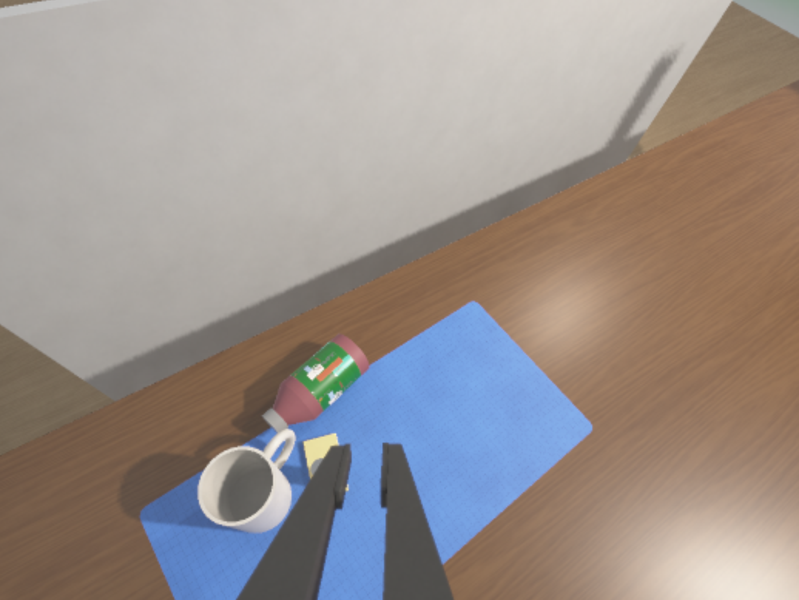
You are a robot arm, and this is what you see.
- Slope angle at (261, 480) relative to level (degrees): 0 degrees
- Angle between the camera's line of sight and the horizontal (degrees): 56 degrees
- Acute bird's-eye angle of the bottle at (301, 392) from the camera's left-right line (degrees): 48 degrees
